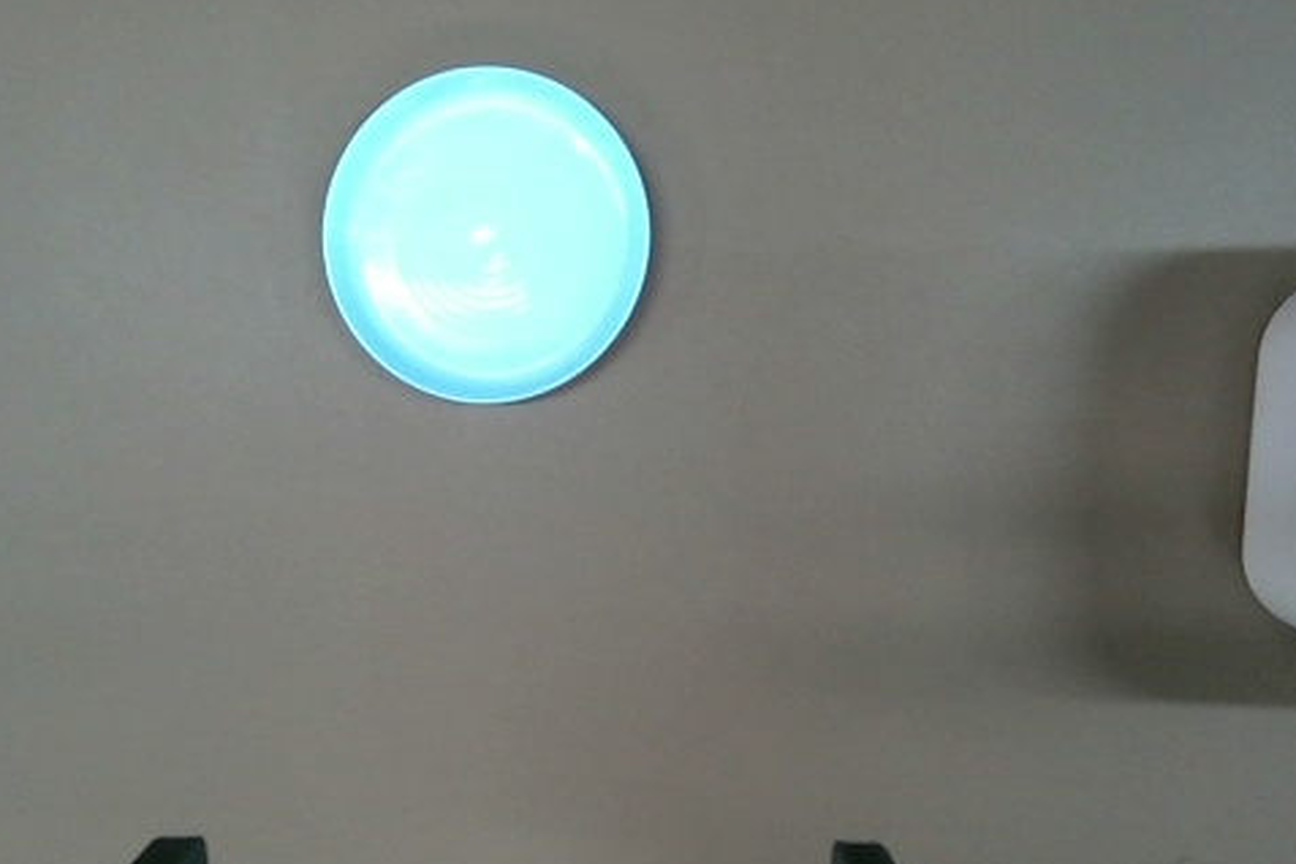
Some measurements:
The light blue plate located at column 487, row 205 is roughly 0.183 meters across.
